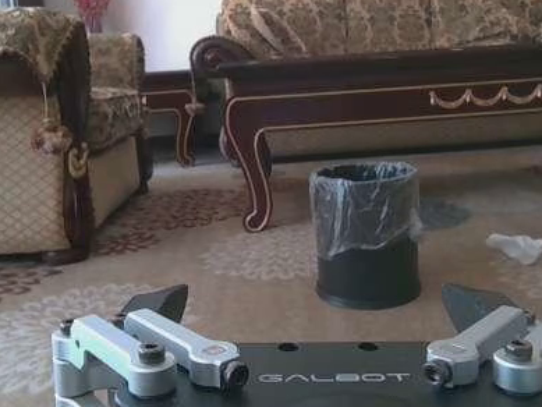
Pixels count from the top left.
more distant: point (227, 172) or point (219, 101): Point (219, 101)
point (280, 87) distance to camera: 1.6 metres
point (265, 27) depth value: 2.8 metres
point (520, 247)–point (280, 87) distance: 0.8 metres
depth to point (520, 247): 1.3 metres
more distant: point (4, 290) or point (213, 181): Point (213, 181)
